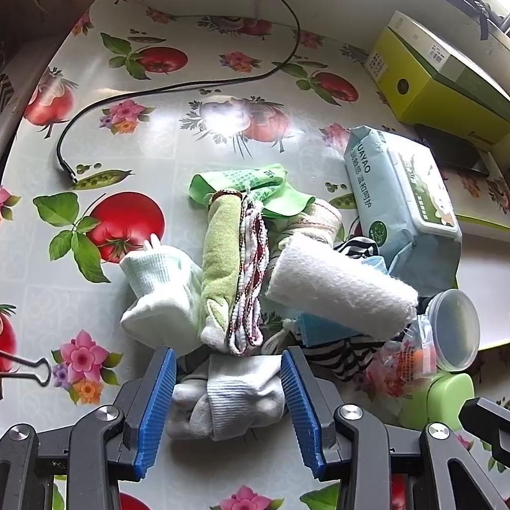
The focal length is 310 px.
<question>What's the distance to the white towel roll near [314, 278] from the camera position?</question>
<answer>roughly 19.2 cm</answer>
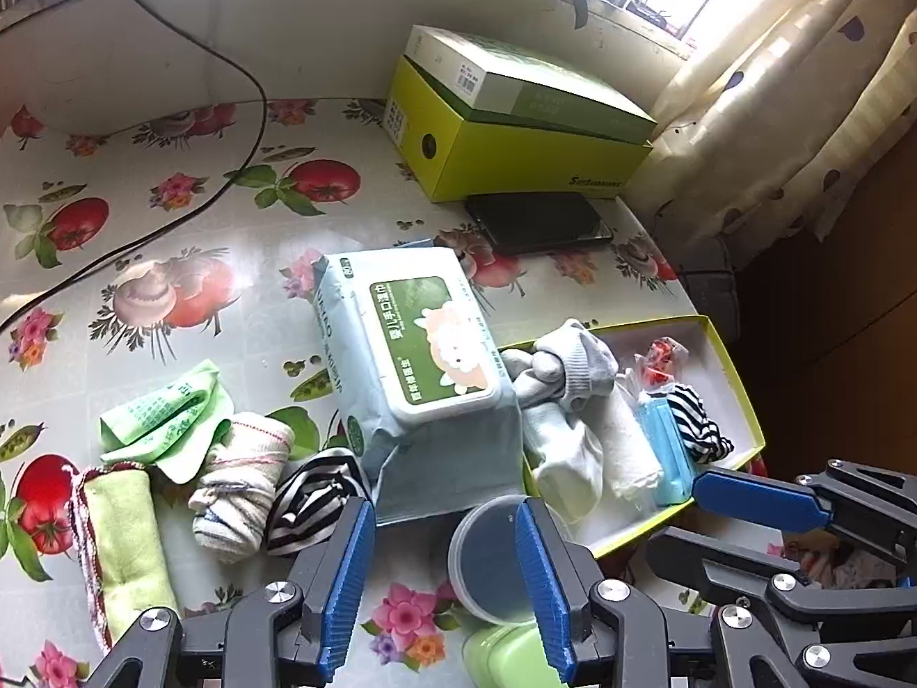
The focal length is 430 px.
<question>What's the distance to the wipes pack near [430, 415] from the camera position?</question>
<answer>roughly 21.9 cm</answer>
